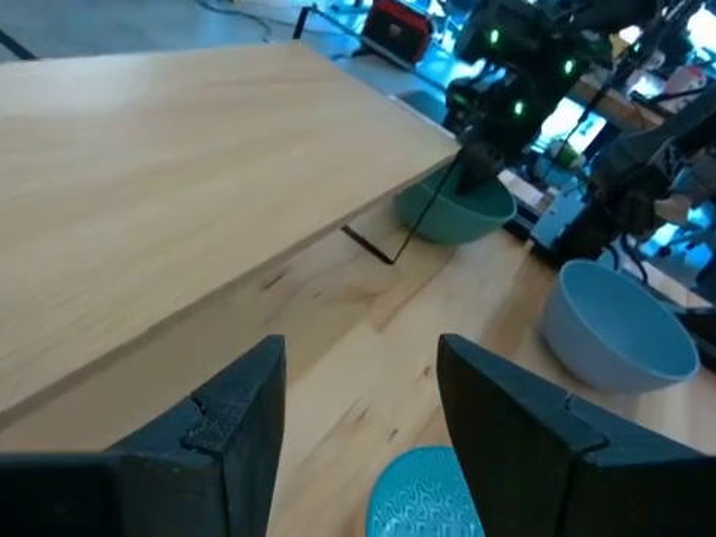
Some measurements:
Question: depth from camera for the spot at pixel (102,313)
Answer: Somewhere near 7.0 inches.

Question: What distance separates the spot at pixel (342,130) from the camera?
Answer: Looks like 14.9 inches.

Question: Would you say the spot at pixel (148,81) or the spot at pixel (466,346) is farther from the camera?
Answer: The spot at pixel (148,81) is more distant.

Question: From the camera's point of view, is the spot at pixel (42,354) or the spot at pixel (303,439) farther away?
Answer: The spot at pixel (303,439) is deeper.

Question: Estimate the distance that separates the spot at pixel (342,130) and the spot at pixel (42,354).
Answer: I'd say 10.9 inches.

